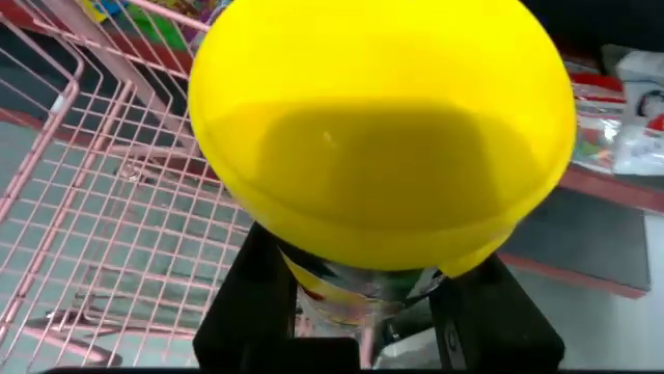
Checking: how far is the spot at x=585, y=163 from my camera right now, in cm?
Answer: around 57.5 centimetres
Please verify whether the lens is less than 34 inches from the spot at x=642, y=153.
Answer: yes
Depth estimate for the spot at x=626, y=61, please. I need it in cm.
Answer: around 60.3 centimetres
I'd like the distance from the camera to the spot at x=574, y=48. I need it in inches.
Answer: around 26.0 inches
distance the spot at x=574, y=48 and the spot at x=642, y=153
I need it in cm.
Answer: around 23.7 centimetres
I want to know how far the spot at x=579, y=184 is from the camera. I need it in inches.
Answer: around 23.4 inches
